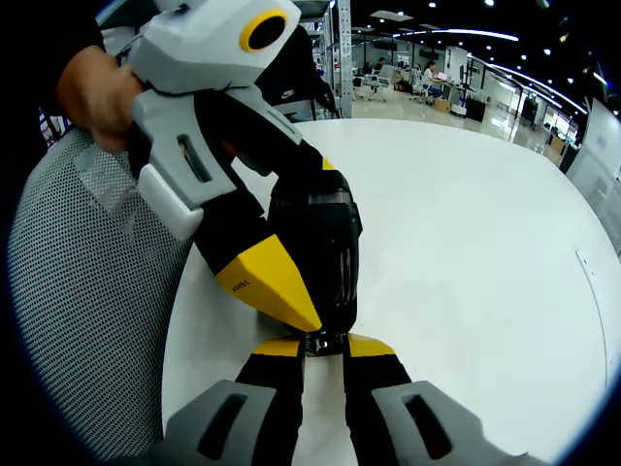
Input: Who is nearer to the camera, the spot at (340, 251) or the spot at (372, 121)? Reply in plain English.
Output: It's the spot at (340, 251).
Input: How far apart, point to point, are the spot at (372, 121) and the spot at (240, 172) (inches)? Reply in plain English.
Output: Roughly 12.5 in in a straight line.
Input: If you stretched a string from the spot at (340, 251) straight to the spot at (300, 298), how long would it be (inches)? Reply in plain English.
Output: Just about 1.0 in.
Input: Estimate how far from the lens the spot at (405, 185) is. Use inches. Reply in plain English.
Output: 9.2 in or so.
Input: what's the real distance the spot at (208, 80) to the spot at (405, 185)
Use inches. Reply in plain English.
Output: Straight line: 9.1 in.
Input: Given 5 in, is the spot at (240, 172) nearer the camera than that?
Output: nope
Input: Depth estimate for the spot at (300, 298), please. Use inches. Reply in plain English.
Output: Around 3.2 in.
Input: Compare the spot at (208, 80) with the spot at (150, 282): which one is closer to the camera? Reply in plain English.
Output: It's the spot at (208, 80).
